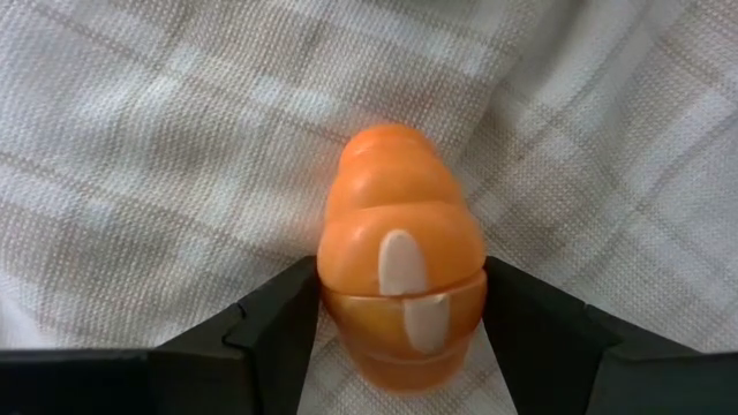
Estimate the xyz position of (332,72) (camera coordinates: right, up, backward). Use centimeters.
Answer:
(-1.1, 3.8, -10.2)

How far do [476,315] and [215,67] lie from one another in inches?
3.78

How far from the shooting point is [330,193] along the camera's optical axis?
98mm

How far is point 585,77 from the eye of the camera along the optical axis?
10.4 cm

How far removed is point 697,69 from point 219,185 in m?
0.135

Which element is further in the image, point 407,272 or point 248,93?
point 248,93

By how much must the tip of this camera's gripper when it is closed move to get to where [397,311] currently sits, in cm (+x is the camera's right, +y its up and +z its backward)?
(-0.4, -0.3, 2.7)

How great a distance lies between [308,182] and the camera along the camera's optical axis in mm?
103

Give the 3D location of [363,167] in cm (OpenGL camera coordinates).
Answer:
(-0.2, 1.0, -9.1)

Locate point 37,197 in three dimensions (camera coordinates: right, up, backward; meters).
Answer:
(-0.089, 0.004, -0.099)

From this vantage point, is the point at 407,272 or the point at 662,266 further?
the point at 662,266

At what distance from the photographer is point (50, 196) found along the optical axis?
99 millimetres

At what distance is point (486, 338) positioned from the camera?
0.110 m

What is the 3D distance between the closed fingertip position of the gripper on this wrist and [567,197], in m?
0.053

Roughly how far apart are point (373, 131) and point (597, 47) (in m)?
0.067

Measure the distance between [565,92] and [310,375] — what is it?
112 millimetres

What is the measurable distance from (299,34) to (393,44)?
27mm

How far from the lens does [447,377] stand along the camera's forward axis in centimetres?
9.8

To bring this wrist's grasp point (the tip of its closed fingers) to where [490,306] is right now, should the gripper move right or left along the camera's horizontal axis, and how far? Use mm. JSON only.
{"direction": "right", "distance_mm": 20}

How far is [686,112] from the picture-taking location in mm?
104

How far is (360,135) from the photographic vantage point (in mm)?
100

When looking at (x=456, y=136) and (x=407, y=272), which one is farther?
(x=456, y=136)

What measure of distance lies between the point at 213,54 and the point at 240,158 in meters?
0.030

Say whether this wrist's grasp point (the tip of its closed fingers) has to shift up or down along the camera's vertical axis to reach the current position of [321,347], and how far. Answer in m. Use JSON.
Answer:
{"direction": "down", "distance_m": 0.022}

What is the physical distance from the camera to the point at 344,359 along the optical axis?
0.371 feet
